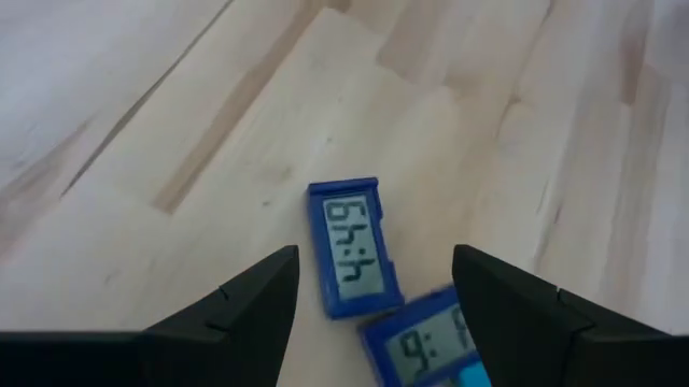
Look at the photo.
(1) What's the range from the camera to the blue digital clock at 360,288?
(A) 85 millimeters (B) 157 millimeters
Solution: B
(2) How far do the fingertips need to slide left or right to match up with the blue digital clock at 360,288, in mm?
Solution: 5 millimeters left
(3) quick one: wrist camera frame, up or down for the fingers to point at the blue digital clock at 360,288
(A) down (B) up
Solution: A
